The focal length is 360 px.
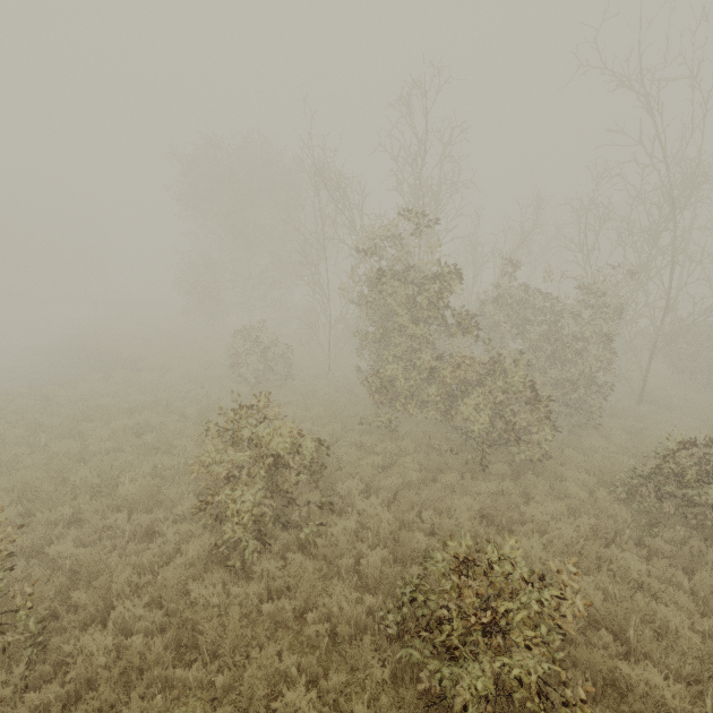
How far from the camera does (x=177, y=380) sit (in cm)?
1564

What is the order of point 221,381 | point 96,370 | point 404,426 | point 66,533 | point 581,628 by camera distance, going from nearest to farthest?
point 581,628, point 66,533, point 404,426, point 221,381, point 96,370

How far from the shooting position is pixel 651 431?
1218 cm

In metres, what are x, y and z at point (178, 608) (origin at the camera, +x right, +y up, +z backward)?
(-2.58, -3.65, -5.22)

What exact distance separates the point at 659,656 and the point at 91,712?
6.91 metres

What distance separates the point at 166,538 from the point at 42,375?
50.4 feet

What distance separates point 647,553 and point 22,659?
967 centimetres

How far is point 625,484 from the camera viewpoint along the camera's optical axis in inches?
315

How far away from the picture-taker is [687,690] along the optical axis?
4221 millimetres

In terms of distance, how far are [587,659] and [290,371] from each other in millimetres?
13639

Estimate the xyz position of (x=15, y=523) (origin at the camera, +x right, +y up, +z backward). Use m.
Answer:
(-6.27, -3.08, -6.65)

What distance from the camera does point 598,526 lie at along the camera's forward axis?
698 cm

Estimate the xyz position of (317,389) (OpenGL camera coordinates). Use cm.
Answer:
(-168, -147, -1573)

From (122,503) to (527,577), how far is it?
300 inches

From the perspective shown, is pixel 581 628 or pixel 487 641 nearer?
pixel 487 641

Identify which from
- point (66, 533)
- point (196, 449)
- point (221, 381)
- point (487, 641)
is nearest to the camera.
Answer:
point (487, 641)

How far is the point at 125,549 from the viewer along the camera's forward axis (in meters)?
6.40

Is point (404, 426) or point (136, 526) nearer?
point (136, 526)

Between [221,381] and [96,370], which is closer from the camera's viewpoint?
[221,381]

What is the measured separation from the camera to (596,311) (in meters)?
12.3

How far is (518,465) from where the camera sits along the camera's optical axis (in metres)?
9.74
